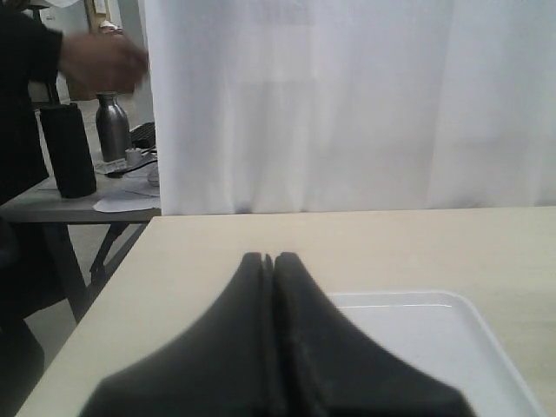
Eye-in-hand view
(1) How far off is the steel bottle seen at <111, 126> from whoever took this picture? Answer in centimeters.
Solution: Around 99.1 centimeters.
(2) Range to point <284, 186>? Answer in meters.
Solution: It's 0.677 meters away.
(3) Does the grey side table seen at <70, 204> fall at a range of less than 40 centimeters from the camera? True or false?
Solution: false
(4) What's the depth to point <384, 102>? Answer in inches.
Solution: About 24.4 inches.
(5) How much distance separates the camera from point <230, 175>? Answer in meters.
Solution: Around 0.668 meters.
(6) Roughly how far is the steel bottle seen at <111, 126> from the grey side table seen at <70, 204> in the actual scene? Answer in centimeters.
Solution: It comes to 24.1 centimeters.
